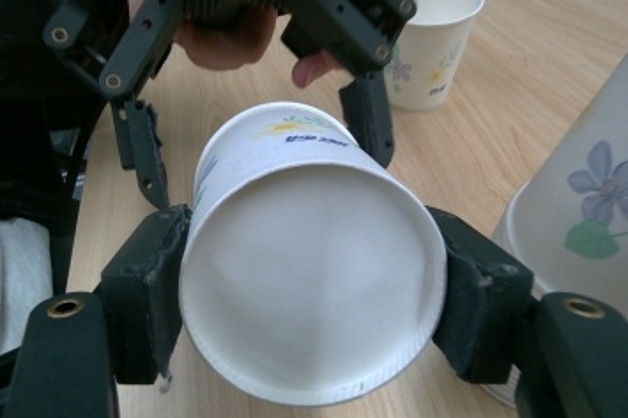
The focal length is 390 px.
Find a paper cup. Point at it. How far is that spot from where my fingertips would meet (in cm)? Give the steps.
Where the fingertips would meet: at (296, 234), depth ≈ 11.2 cm
Paper cup: at (308, 257), depth ≈ 7.3 cm
Forward = object depth − fingertip depth = 7.3 − 11.2 = -3.9 cm
Right of the fingertips ≈ -0.1 cm
Down from the fingertips ≈ 0.2 cm
Total distance = √(forward² + right² + down²) = √((-3.9)² + (-0.1)² + 0.2²) = 3.9 cm
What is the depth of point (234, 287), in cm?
7.4
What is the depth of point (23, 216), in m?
0.36
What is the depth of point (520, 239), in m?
0.13
